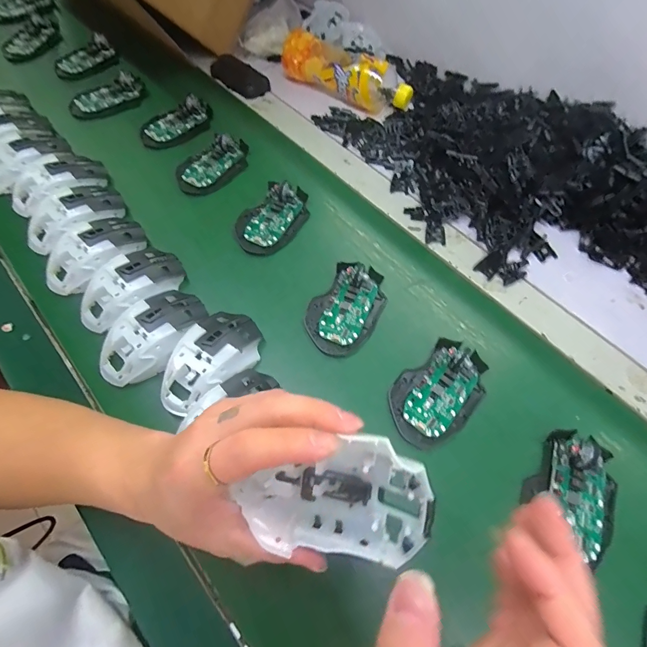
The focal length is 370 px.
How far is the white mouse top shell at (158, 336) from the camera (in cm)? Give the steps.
Edges: (184, 292), (111, 384)
Actual size ≈ 12.1 cm
Apparent size = √((184 − 111)² + (384 − 292)²) = 117 px
Distance = focal length × actual size ÷ apparent size = 370 × 12.1 ÷ 117 = 38.3 cm
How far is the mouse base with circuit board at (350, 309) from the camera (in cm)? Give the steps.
Edges: (374, 269), (318, 349)
Actual size ≈ 10.9 cm
Apparent size = √((374 − 318)² + (349 − 269)²) = 98 px
Distance = focal length × actual size ÷ apparent size = 370 × 10.9 ÷ 98 = 41.2 cm
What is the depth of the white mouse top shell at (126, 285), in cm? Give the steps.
Edges: (80, 320), (180, 261)
Actual size ≈ 12.7 cm
Apparent size = √((180 − 80)² + (320 − 261)²) = 116 px
Distance = focal length × actual size ÷ apparent size = 370 × 12.7 ÷ 116 = 40.5 cm
